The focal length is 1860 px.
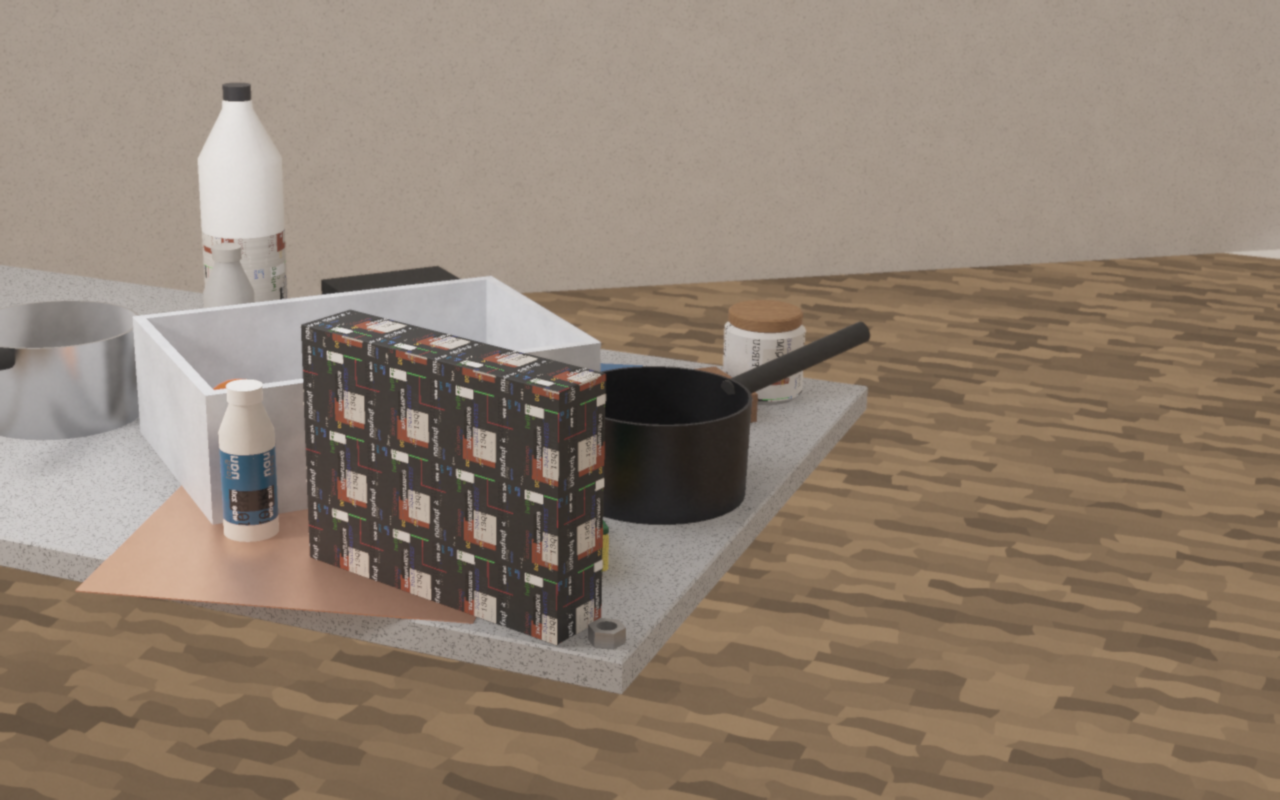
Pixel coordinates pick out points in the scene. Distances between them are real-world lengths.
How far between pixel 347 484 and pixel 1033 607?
202.3 cm

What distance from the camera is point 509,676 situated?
2998 mm

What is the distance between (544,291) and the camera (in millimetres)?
5159

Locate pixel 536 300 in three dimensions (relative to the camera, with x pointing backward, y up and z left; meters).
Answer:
(-5.073, 0.272, 0.283)

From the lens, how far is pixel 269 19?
471.5cm

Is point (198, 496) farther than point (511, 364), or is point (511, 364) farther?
point (198, 496)

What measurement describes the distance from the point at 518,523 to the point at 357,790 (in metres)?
1.362

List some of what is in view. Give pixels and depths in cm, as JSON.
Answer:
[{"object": "bottle", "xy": [248, 465], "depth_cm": 157.7}, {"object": "box", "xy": [456, 471], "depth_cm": 144.1}]

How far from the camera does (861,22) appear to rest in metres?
5.169

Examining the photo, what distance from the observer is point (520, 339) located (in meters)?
1.908

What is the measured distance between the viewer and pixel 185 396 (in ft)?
5.444

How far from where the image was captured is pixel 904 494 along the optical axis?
378.4cm

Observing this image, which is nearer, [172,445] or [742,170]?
[172,445]

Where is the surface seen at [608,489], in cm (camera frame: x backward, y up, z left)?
(-166.0, -8.0, 2.8)

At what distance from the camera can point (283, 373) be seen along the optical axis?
1.892 m

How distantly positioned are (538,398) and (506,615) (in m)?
0.188

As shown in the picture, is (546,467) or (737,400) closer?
(546,467)

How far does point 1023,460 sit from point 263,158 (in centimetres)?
239.4
